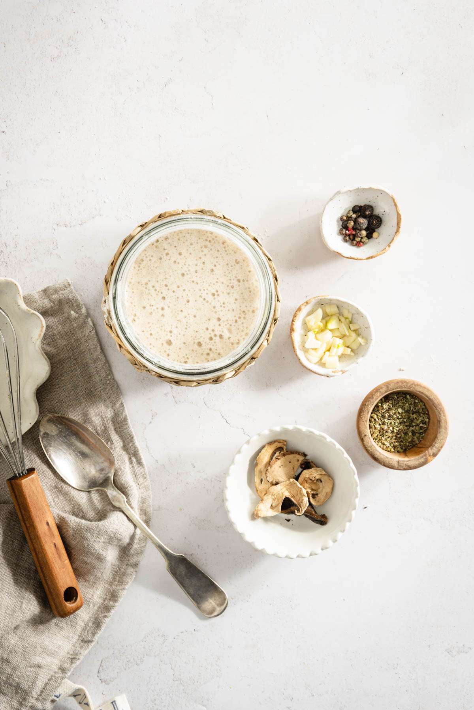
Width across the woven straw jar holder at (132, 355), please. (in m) Approximately 0.122 metres.
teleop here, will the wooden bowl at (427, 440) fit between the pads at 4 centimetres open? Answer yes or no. No.
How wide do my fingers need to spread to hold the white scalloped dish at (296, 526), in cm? Approximately 10.0 centimetres.
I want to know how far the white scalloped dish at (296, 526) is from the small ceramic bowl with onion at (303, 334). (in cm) Approximately 14.6 centimetres.
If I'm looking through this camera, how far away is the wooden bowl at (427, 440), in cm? Approximately 50.6 centimetres.
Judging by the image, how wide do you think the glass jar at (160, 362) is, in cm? Approximately 11.8 centimetres.
